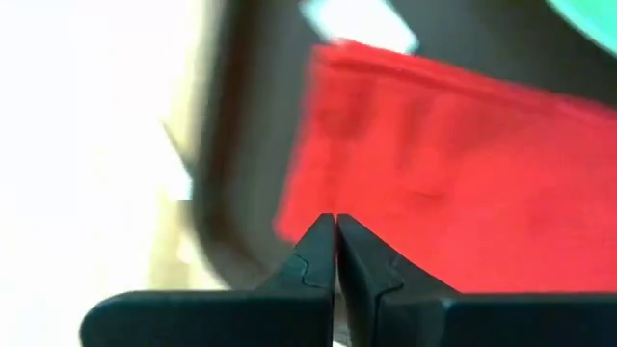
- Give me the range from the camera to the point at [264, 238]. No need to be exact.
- 21 cm
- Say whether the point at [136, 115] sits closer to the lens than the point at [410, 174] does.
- Nope
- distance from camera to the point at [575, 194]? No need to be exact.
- 14 cm
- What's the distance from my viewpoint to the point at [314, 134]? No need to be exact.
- 17 cm
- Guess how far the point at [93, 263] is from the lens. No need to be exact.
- 27 cm
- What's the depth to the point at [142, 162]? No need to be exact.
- 23 cm
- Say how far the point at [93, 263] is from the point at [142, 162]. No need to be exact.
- 11 cm
